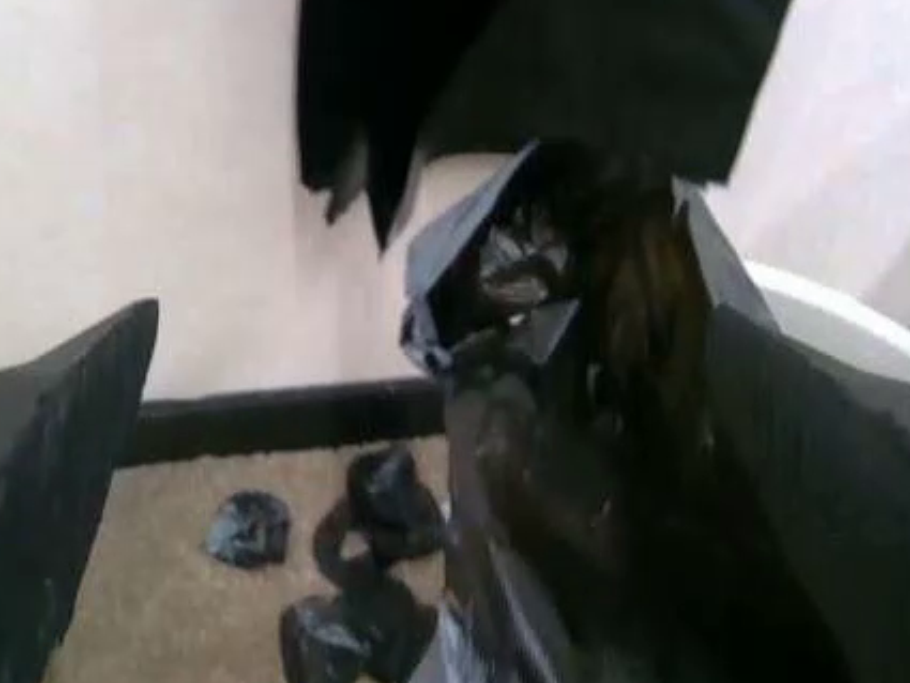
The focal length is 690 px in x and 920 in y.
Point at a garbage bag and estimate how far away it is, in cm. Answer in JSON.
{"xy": [251, 525], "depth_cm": 53.6}
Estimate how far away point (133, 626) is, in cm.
48.0
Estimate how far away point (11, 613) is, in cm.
8.1
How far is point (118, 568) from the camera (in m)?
0.50
